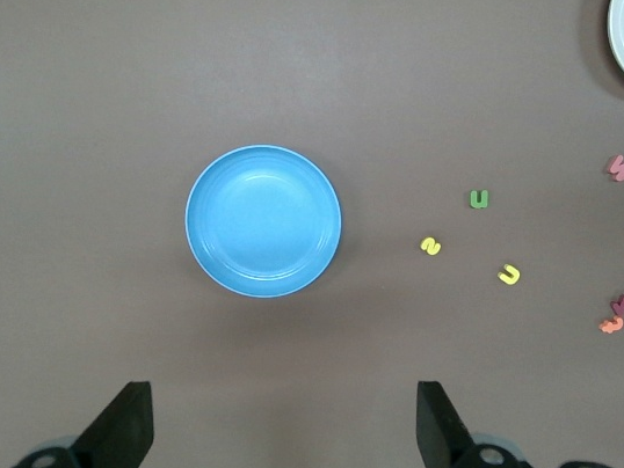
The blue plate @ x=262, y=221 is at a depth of 59.2 cm.
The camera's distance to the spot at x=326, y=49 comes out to 55.6 cm.
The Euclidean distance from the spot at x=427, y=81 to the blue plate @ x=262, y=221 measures 27.8 cm.
